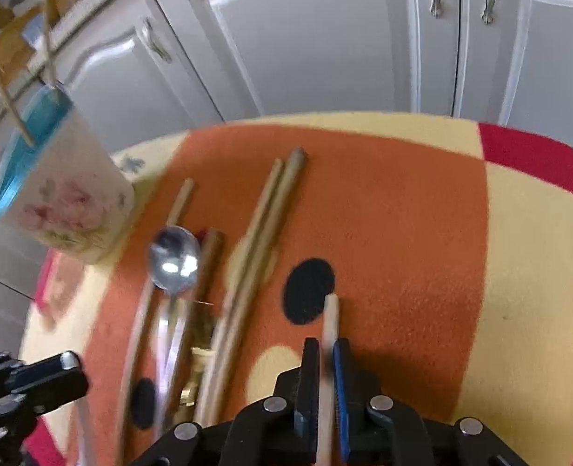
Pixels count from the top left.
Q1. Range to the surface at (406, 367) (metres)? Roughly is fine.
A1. 0.11

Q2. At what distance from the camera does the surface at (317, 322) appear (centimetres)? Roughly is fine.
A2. 14

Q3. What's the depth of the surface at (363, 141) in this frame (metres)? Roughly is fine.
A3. 0.19

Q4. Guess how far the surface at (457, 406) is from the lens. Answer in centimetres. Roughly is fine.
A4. 9

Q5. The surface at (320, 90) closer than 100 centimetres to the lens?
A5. Yes

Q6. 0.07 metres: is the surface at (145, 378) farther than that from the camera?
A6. Yes

